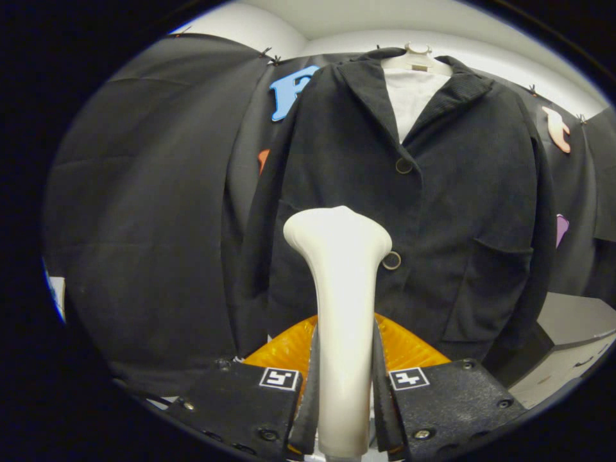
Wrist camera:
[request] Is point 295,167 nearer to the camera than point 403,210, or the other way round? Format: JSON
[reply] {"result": "point 403,210"}
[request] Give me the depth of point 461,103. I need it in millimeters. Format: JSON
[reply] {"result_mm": 165}
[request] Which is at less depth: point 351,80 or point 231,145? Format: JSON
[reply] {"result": "point 351,80"}
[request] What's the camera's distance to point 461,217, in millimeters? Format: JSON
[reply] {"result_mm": 184}
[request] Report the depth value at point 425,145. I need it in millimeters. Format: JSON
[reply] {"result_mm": 207}
